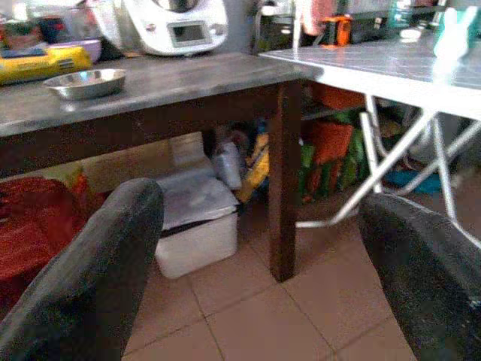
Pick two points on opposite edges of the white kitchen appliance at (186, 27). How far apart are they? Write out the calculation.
Real size ~ 27.2 cm
Edges: (134, 27), (227, 27)
Size in the image = 227 - 134 = 93 px
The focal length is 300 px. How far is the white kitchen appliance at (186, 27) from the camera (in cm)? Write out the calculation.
Distance = focal length * real size / size in the image = 300 * 27.2 / 93 = 87.7 cm
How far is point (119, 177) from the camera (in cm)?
106.7
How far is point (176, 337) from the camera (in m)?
0.897
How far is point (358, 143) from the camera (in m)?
1.275
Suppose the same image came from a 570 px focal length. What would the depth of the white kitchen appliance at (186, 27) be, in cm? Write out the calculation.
Distance = focal length * real size / size in the image = 570 * 27.2 / 93 = 166.7 cm
